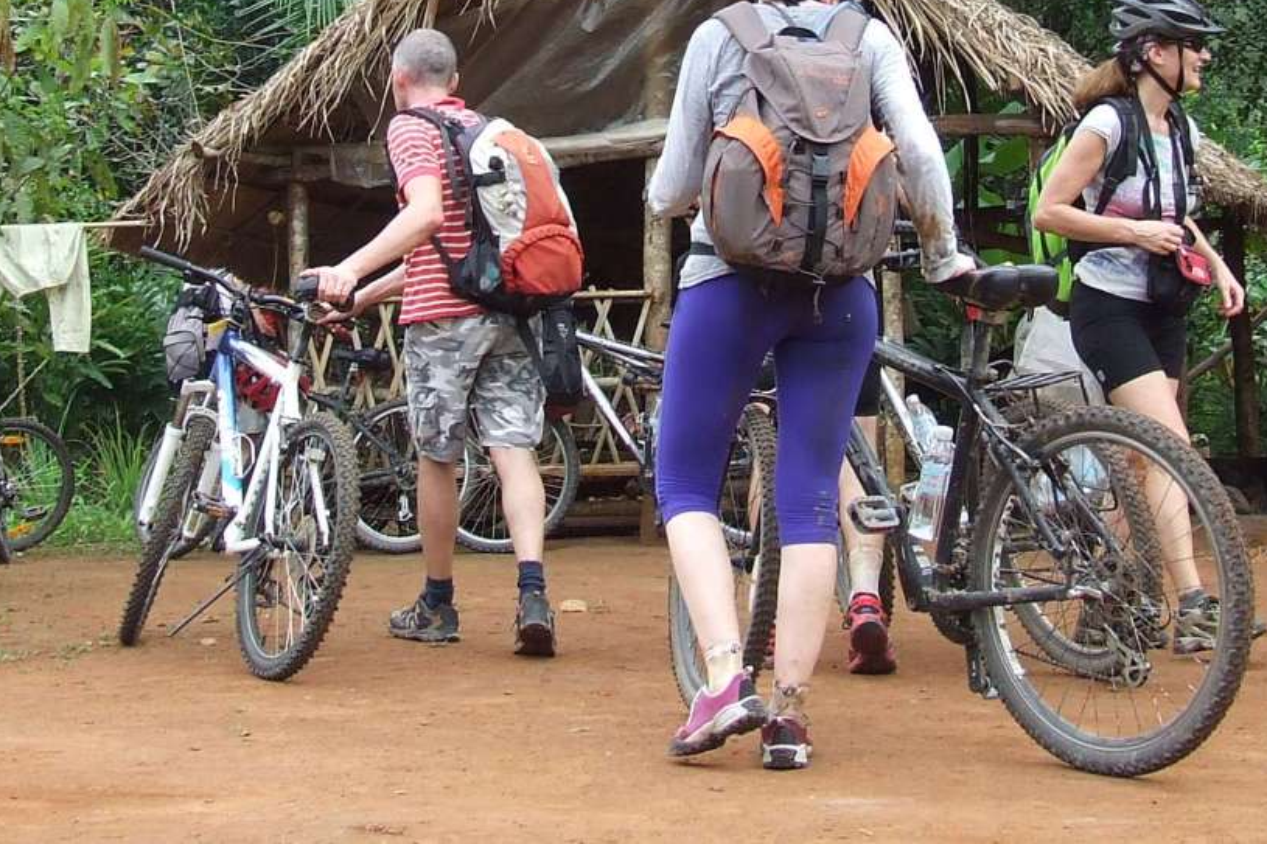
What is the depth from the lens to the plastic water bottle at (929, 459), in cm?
527.0
